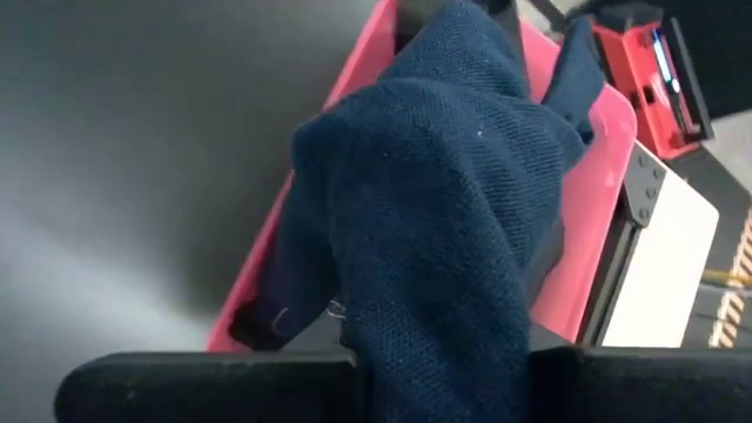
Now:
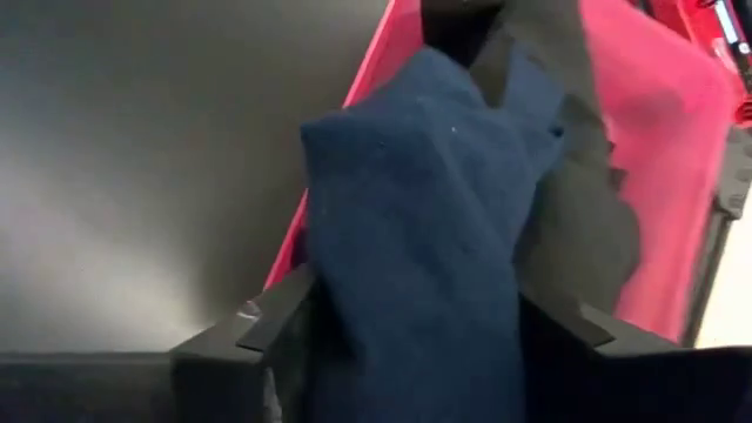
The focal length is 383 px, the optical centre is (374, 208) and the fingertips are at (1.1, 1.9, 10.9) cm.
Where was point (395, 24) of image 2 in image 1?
[373, 37]
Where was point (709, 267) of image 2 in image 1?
[620, 268]
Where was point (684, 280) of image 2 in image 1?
[591, 276]
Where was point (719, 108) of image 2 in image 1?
[629, 135]
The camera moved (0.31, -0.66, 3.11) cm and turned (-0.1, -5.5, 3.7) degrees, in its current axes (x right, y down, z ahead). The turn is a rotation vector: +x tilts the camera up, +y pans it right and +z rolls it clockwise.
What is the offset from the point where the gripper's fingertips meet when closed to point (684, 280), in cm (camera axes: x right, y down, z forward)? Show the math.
In image 1: (591, 276)
Lens distortion: small
Corrected for the turn = (591, 276) rotated by (0.1, 5.5, -3.7) degrees = (647, 263)
Parallax in x = 647 − 684 = -37 px
Pixels from centre = 647 − 374 = 273 px
Depth = (focal length × move right − pixels from centre × move ahead) / parallax = (383 × 0.31 − 273 × 3.11) / (-37) = (118.73 − 849.03) / (-37) = -730.3 / (-37) = 19.7 cm
Right of the camera ≈ 16.2 cm
Down from the camera ≈ 3.8 cm
From the fingertips = (right, down, depth) − fingertips = (16.2, 3.8, 19.7) − (1.1, 1.9, 10.9) = (15.1, 1.9, 8.8) cm
Between the fingers? no
